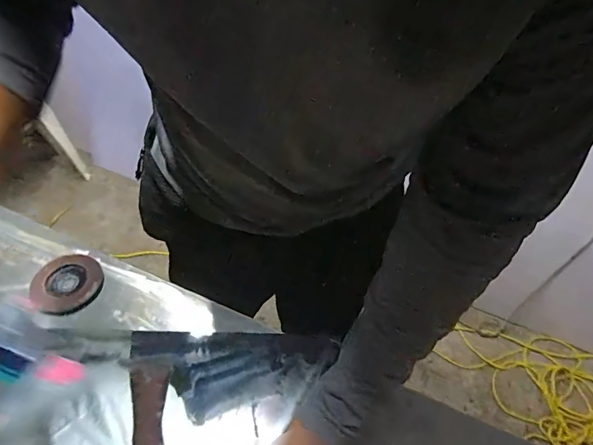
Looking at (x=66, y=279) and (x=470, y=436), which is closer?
(x=470, y=436)

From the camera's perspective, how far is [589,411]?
4.016 feet

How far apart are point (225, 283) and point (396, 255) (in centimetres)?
27.1

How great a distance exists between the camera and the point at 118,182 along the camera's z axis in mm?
1797

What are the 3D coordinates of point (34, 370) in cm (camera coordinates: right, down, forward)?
(-14.7, 8.3, 23.9)

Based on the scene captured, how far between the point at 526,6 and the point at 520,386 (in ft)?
4.37

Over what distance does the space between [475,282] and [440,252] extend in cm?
4.0

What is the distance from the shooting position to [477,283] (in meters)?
0.38

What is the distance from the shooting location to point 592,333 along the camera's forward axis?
134.2cm

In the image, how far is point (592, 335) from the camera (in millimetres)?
1339

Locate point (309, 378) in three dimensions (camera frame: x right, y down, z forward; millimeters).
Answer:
(15, 175, 475)

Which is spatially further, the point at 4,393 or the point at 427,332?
the point at 427,332

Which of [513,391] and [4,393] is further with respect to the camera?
[513,391]

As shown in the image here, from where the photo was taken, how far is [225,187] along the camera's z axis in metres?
0.44

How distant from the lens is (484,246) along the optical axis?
0.36 metres

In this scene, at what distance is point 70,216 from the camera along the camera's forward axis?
5.631 feet

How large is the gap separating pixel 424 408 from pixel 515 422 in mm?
945

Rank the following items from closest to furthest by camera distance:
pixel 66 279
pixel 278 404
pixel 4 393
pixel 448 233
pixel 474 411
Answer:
pixel 4 393, pixel 448 233, pixel 278 404, pixel 66 279, pixel 474 411

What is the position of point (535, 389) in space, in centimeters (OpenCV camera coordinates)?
(72.6, 50.7, 129.1)

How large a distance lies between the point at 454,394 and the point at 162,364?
3.793ft

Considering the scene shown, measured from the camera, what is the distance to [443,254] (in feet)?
1.23

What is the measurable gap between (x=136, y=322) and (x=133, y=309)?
1.9 centimetres

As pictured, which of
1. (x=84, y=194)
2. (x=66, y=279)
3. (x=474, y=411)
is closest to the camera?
(x=66, y=279)
